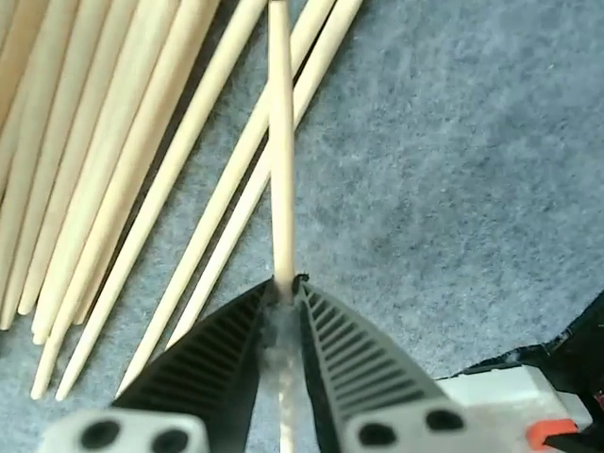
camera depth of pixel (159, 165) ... 0.135 metres.
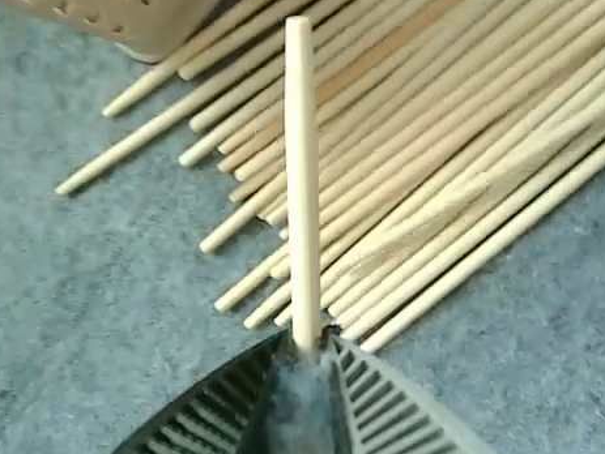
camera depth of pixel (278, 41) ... 0.230 metres.
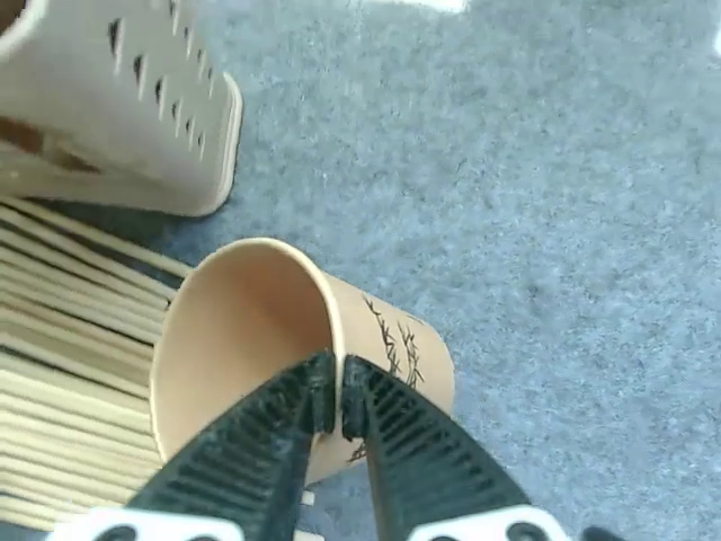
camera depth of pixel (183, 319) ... 0.168 metres.
